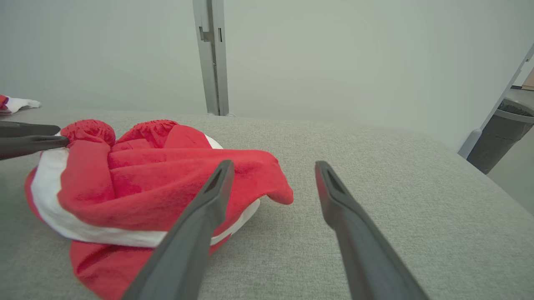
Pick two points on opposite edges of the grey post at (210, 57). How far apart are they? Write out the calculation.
Physical size ≈ 8.0 cm
Opposite edges: (199, 58), (225, 57)
Size in pixels = √((225 − 199)² + (58 − 57)²) = 26 px
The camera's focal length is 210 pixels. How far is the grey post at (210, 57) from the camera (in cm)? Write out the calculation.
Distance = focal length × physical size ÷ size in pixels = 210 × 8.0 ÷ 26 = 64.6 cm
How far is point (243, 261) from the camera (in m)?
0.17
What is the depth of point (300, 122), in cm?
40.8
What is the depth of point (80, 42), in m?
0.60
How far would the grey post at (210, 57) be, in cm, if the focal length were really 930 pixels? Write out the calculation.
Distance = focal length × physical size ÷ size in pixels = 930 × 8.0 ÷ 26 = 286.2 cm
